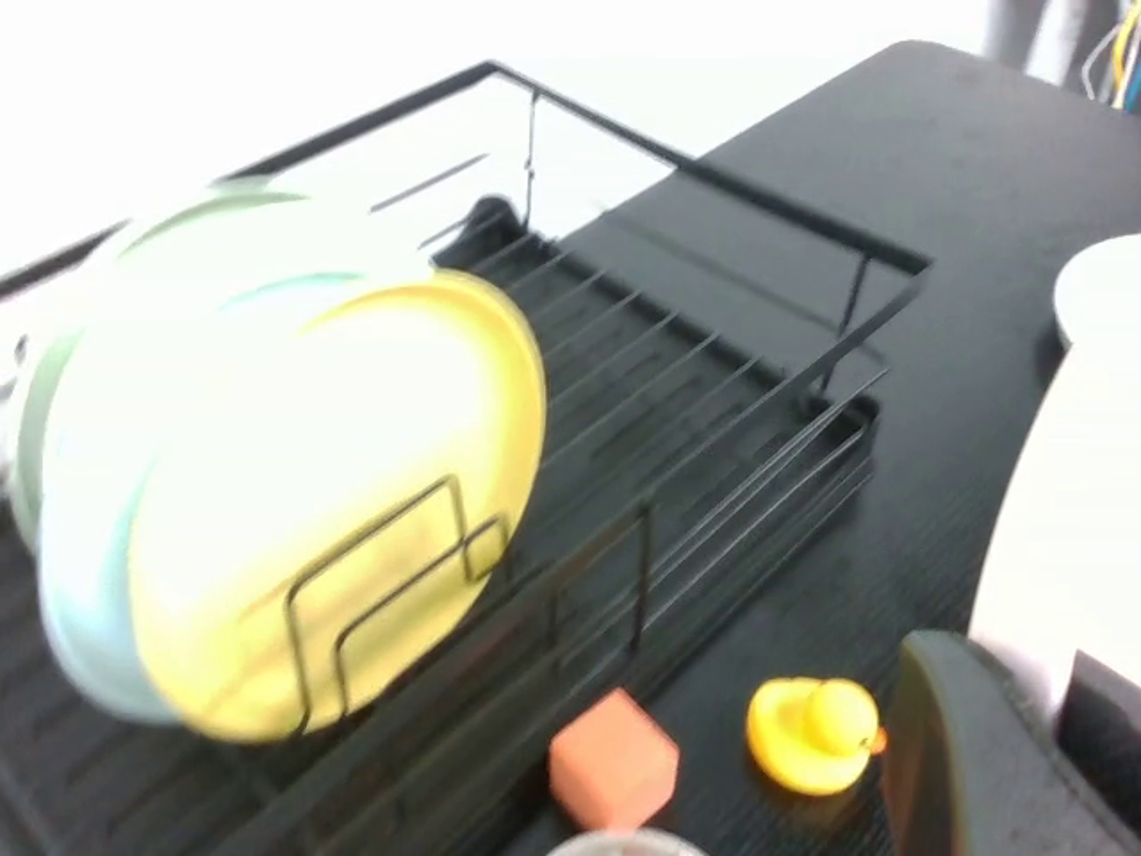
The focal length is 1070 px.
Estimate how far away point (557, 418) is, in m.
0.670
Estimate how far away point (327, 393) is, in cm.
41.6
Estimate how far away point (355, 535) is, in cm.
44.9
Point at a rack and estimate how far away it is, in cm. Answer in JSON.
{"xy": [639, 437], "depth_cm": 65.7}
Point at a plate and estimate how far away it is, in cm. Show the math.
Location: (410, 387)
Edge pixels: (148, 673), (532, 335)
Size in pixels = sqrt((532 - 148)^2 + (673 - 335)^2) = 512 px
Actual size: about 19.8 cm
Depth = focal length * actual size / size in pixels = 1070 * 19.8 / 512 = 41.4 cm
